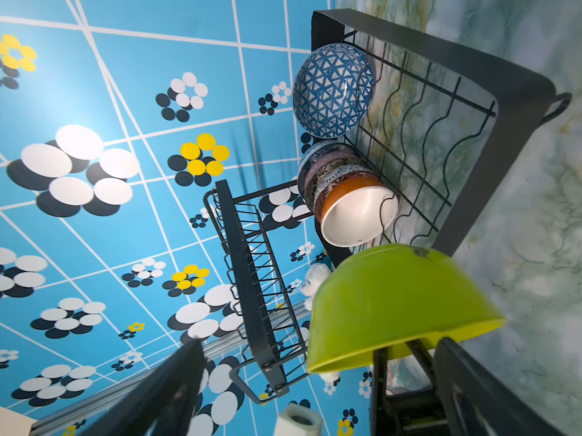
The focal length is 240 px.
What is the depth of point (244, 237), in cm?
32.7
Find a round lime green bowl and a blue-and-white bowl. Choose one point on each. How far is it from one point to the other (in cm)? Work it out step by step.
Round lime green bowl: pixel (398, 294), depth ≈ 12.7 cm
Blue-and-white bowl: pixel (335, 82), depth ≈ 32.4 cm
Difference in the image plane ≈ 20.2 cm
Depth difference = 32.4 - 12.7 = 19.7 cm
Distance = √(difference in the image plane² + depth difference²) = √(20.2² + 19.7²) = 28.2 cm
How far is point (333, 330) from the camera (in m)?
0.136
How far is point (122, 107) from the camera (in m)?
0.385
